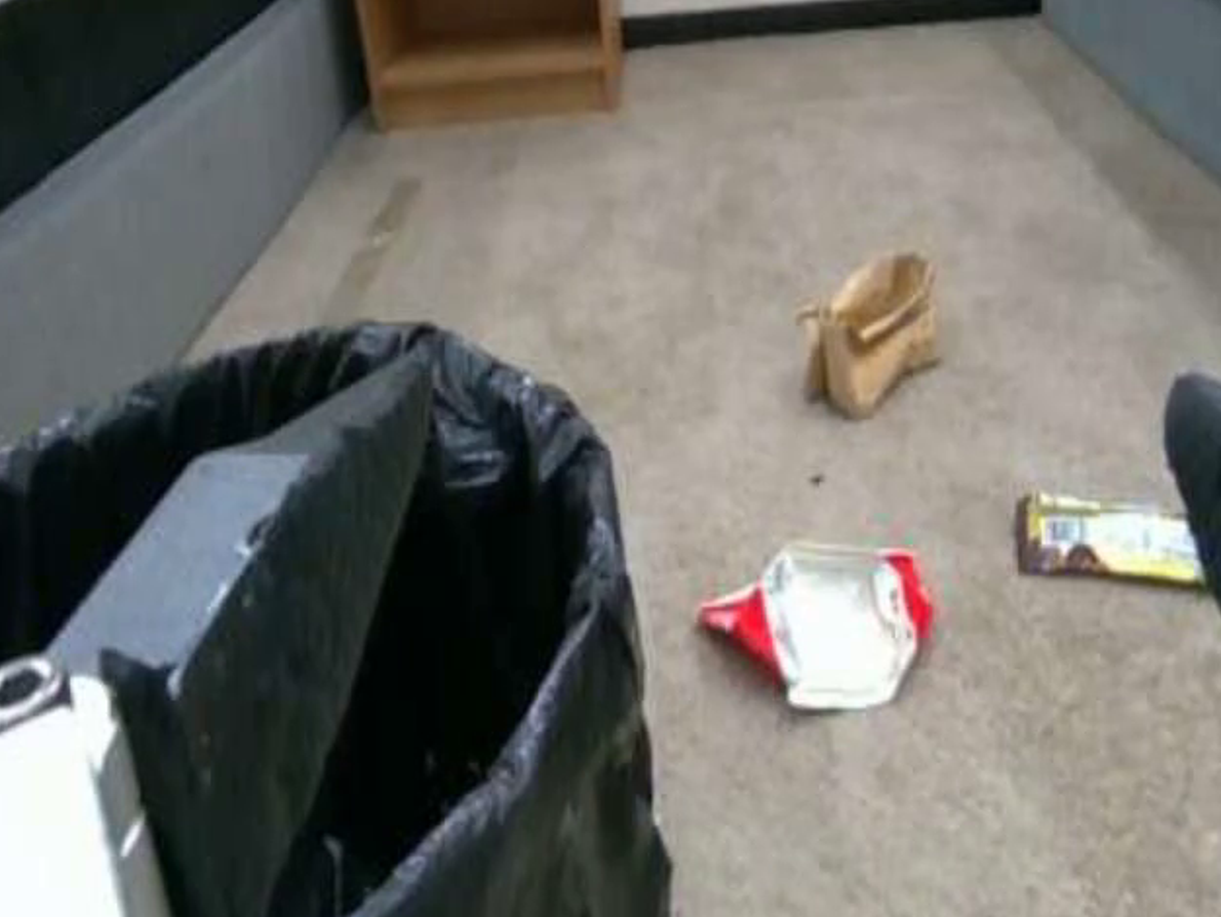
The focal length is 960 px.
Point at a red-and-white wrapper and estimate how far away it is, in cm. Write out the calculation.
Pixel: (833, 621)
Edge pixels: (698, 618), (930, 635)
Apparent size = √((930 − 698)² + (635 − 618)²) = 233 px
Real size ≈ 15.8 cm
Depth = focal length × real size / apparent size = 960 × 15.8 / 233 = 65.1 cm
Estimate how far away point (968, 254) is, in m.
1.107
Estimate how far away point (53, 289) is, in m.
0.823
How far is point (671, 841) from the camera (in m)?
0.556
